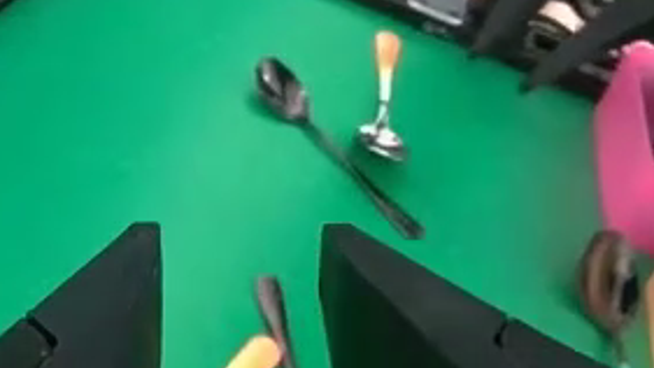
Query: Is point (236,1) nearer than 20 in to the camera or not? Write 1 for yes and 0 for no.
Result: 0
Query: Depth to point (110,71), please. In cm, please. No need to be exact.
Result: 51 cm.
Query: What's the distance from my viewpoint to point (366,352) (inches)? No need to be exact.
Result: 4 in from the camera.
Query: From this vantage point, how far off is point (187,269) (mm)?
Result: Estimated at 419 mm.
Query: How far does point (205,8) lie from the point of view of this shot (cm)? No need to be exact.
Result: Point (205,8) sits about 61 cm away.
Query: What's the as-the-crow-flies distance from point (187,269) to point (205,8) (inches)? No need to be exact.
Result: Roughly 11 in in a straight line.
